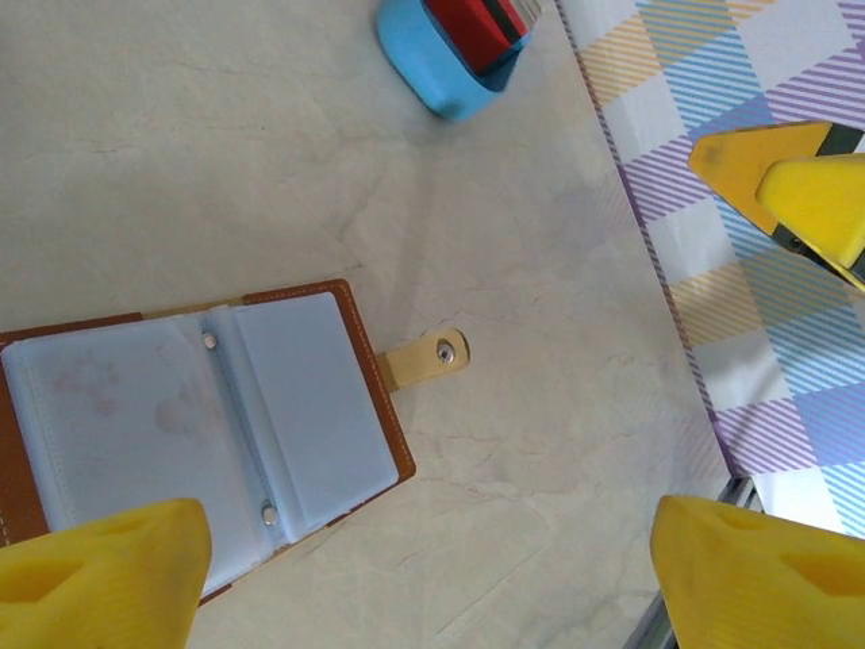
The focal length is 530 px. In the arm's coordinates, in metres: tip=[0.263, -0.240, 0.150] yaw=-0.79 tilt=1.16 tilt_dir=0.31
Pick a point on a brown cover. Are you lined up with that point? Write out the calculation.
Brown cover: at (22, 519)
Where the gripper would land if lowered straight down: (143, 569)
Gap right in the picture ≈ -0.039 m
Gap up in the picture ≈ 0.010 m
Picture right, in the arm's axes = (cos(yaw), sin(yaw)) = (cos(-0.79), sin(-0.79)) = (0.704, -0.710)
Picture up, in the arm's axes = (-sin(yaw), cos(yaw)) = (0.710, 0.704)
Move = gap right × picture right + gap up × picture up = -0.039 × (0.704, -0.710) + 0.010 × (0.710, 0.704) = (-0.020, 0.035) m
Target = tip + move = (0.263, -0.240) + (-0.020, 0.035) = (0.243, -0.205) m
Distance to move = √((-0.020)² + 0.035²) = 0.040 m
Lined up (within 0.02 m)? 0.040 ≥ 0.02, so no
